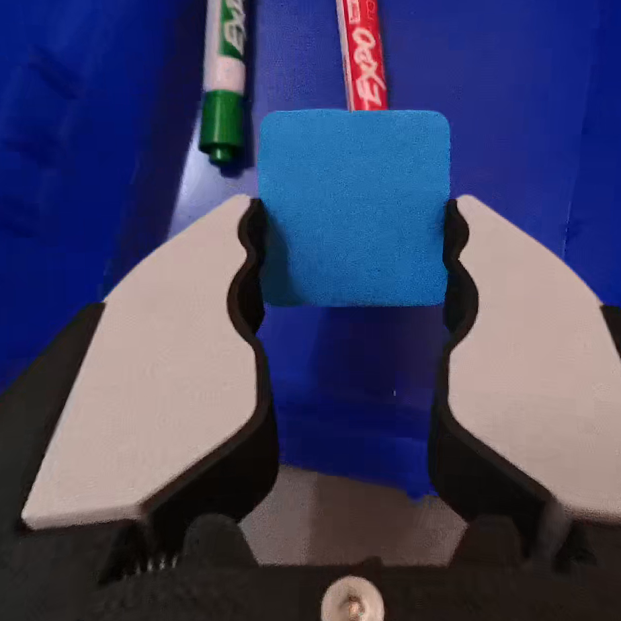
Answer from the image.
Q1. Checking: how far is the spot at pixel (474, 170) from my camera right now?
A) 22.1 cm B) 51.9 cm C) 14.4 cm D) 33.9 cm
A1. A

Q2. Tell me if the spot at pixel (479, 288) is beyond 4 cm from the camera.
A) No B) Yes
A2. B

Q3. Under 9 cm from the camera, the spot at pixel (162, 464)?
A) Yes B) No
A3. A

